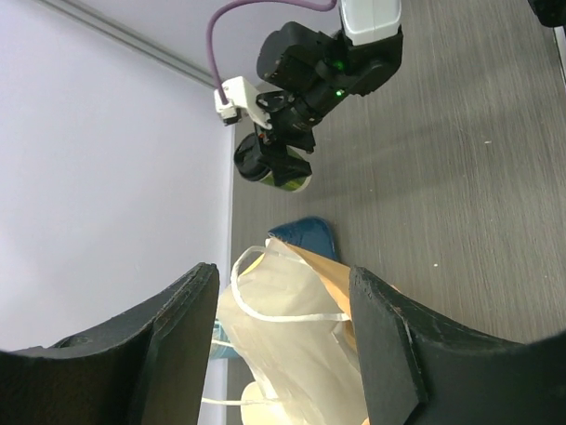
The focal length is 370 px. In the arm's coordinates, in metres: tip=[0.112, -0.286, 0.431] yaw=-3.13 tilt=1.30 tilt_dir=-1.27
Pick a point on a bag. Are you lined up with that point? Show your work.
Bag: at (272, 288)
Going straight down, the gripper lands at: (541, 311)
Offset right in the picture ≈ -0.231 m
Offset up in the picture ≈ 0.032 m
Picture right, in the arm's axes = (cos(yaw), sin(yaw)) = (cos(-3.13), sin(-3.13)) = (-1.000, -0.012)
Picture up, in the arm's axes = (-sin(yaw), cos(yaw)) = (0.012, -1.000)
Move = offset right × picture right + offset up × picture up = -0.231 × (-1.000, -0.012) + 0.032 × (0.012, -1.000) = (0.231, -0.029) m
Goal = tip + move = (0.112, -0.286) + (0.231, -0.029) = (0.343, -0.315) m
Length of the move = √(0.231² + (-0.029)²) = 0.233 m
Lined up (within 0.02 m)? 0.233 ≥ 0.02, so no
